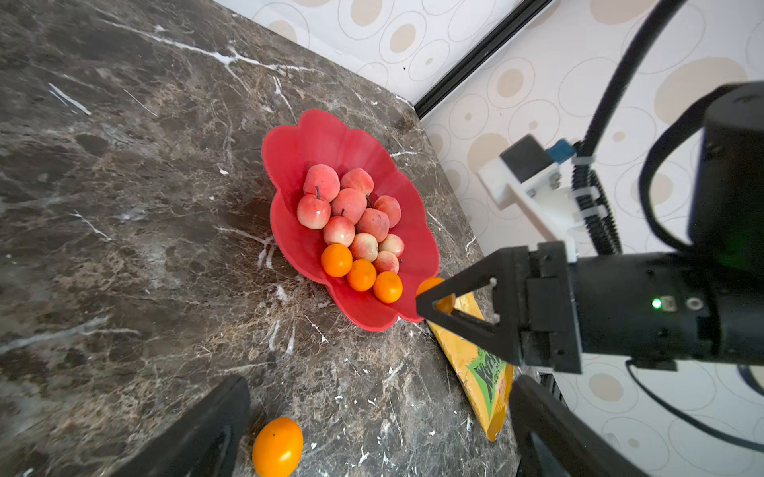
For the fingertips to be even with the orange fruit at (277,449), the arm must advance 3.5 cm.
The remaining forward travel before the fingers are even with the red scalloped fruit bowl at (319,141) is 27.6 cm.
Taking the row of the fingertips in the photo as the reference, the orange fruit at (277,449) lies below it.
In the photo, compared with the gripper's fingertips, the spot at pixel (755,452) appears lower.
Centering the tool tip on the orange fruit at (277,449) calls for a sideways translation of 6.6 cm left.
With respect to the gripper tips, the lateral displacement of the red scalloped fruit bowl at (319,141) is 7.1 cm left.
